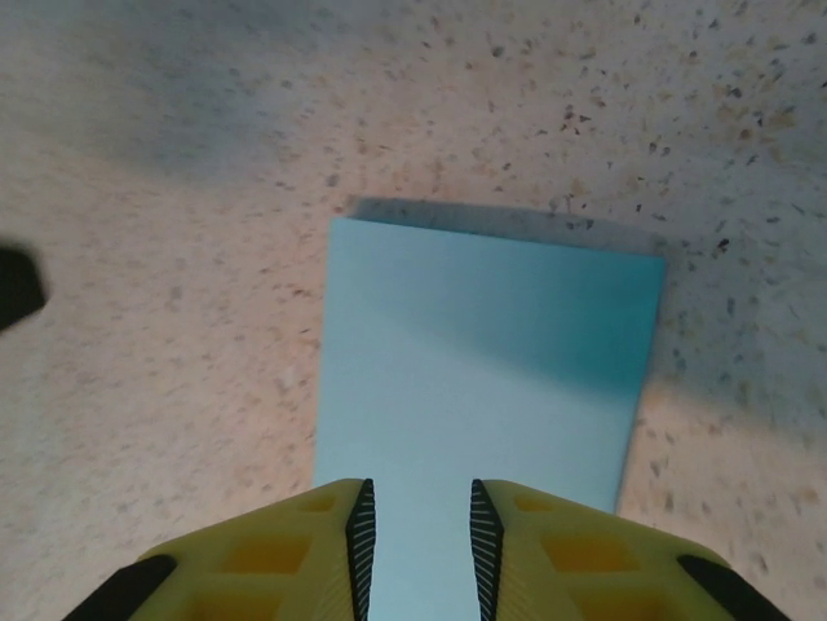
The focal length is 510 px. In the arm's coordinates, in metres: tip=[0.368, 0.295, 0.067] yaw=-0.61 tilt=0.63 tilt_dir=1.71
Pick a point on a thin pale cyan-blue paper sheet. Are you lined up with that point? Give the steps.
Thin pale cyan-blue paper sheet: pixel (483, 356)
Spot straight below the gripper: (509, 435)
Offset right in the image ≈ -0.007 m
Offset up in the image ≈ 0.023 m
Image right, in the arm's axes = (cos(yaw), sin(yaw)) = (cos(-0.61), sin(-0.61)) = (0.820, -0.573)
Image up, in the arm's axes = (-sin(yaw), cos(yaw)) = (0.573, 0.820)
Move = offset right · image right + offset up · image up = -0.007 · (0.820, -0.573) + 0.023 · (0.573, 0.820) = (0.007, 0.023) m
Goal = tip + move = (0.368, 0.295) + (0.007, 0.023) = (0.375, 0.318) m
Length of the move = √(0.007² + 0.023²) = 0.024 m
Lined up (within 0.02 m)? 0.024 ≥ 0.02, so no
